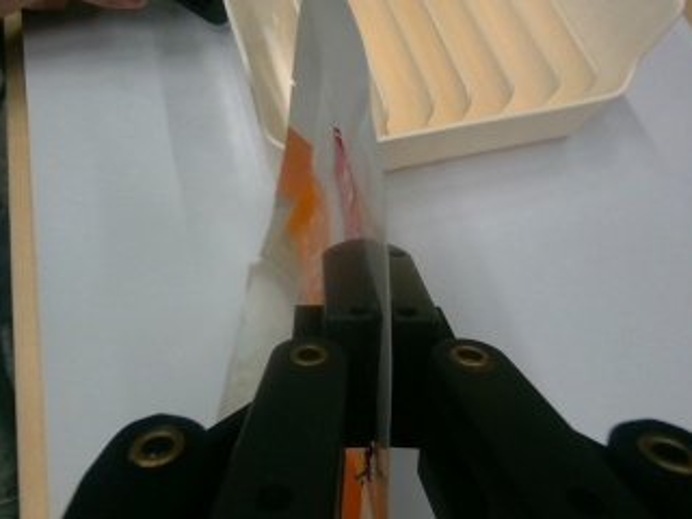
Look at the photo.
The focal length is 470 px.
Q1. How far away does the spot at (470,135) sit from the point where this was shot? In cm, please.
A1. 27.2cm

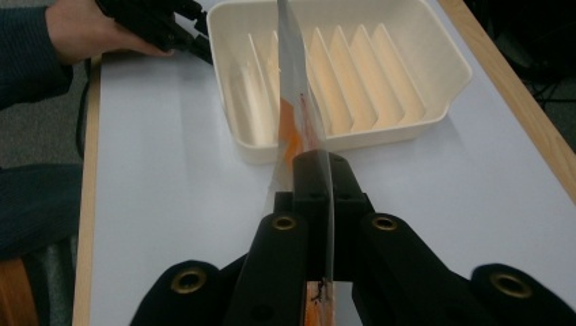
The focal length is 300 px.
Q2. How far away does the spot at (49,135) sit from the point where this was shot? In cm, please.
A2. 98.0cm

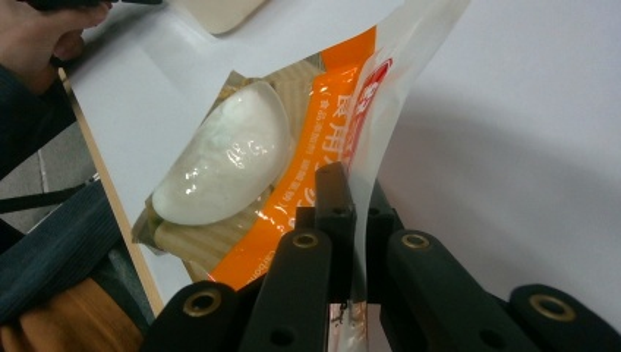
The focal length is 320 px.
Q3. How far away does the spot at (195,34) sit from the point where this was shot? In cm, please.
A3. 30.2cm

